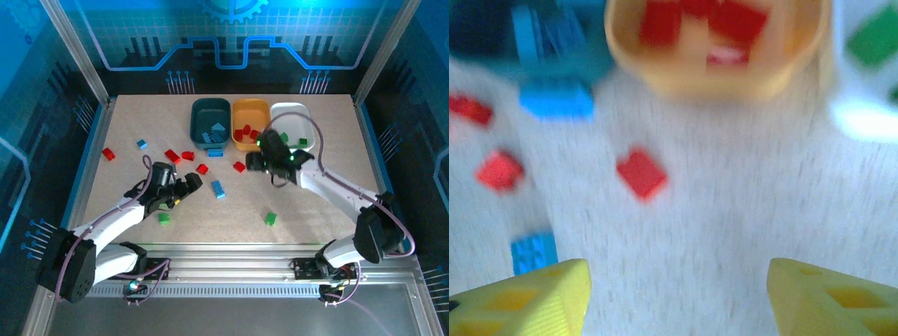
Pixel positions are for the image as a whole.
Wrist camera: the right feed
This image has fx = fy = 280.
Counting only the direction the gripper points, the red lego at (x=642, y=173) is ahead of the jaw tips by 14.6 centimeters.
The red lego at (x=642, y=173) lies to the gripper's left.
